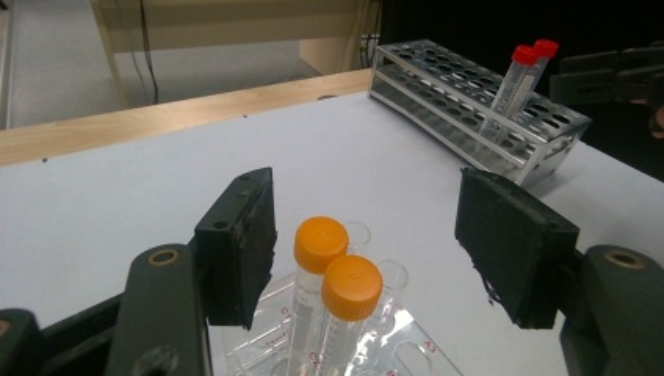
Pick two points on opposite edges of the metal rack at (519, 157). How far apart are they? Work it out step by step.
Actual span ≈ 25.6 cm
Opposite edges: (374, 65), (563, 157)
Apparent span = √((563 − 374)² + (157 − 65)²) = 210 px
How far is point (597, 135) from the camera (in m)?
0.91
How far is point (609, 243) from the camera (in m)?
0.33
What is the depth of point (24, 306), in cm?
21.3
